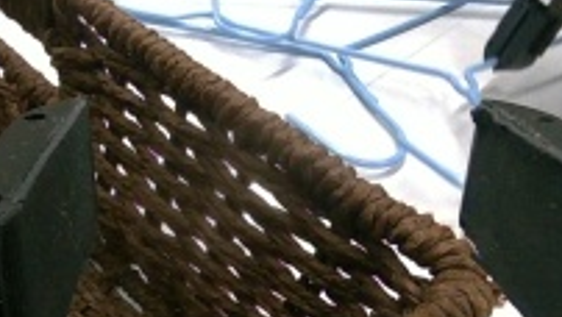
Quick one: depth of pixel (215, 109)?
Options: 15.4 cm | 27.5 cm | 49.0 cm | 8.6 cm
15.4 cm
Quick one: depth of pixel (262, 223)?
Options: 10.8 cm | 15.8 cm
15.8 cm
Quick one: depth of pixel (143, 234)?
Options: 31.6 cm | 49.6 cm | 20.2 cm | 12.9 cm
20.2 cm
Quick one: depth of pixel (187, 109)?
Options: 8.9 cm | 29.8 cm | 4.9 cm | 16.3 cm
16.3 cm
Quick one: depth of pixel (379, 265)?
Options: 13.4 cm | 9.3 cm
13.4 cm
